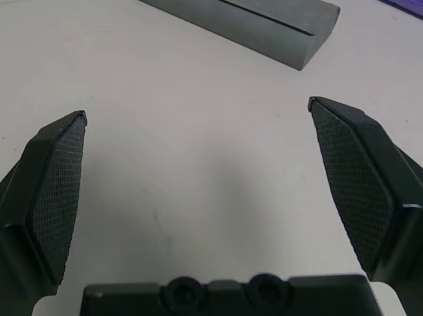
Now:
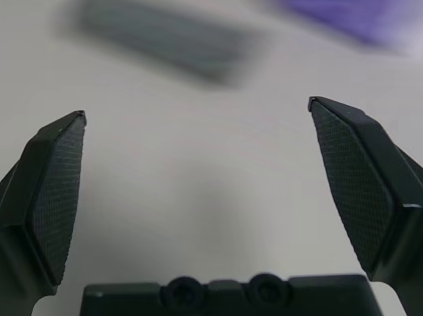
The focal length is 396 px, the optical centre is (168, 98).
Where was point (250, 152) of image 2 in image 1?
[310, 136]
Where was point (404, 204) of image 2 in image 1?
on the gripper
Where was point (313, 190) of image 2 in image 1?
hidden
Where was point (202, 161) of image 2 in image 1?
[258, 143]
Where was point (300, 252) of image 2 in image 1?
hidden
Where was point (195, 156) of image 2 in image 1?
[251, 137]
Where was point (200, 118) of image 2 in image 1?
[255, 97]
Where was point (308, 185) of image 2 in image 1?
hidden
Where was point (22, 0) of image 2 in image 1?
out of view
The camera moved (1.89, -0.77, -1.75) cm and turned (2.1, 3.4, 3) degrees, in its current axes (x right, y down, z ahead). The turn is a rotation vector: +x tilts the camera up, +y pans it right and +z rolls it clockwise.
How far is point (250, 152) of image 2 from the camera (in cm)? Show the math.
Match in image 1: (310, 136)
Lens distortion: small
Without the rotation = (310, 136) rotated by (-2.1, -3.4, -3) degrees = (287, 143)
Parallax in x = 287 - 250 = 37 px
Pixels from centre = 287 - 168 = 119 px
Depth = (focal length * move right - pixels from centre * move ahead) / parallax = (396 * 1.89 - 119 * (-1.75)) / 37 = (748.44 - (-208.25)) / 37 = 956.69 / 37 = 25.9 cm
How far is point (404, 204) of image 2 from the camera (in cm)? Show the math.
Match in image 1: it moves with the camera, so can't triangulate
Depth by eye ≈ 7.6 cm
